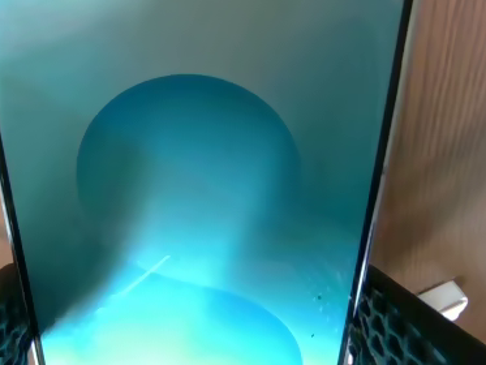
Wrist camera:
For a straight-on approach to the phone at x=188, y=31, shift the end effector 0.002 m right and 0.058 m up.
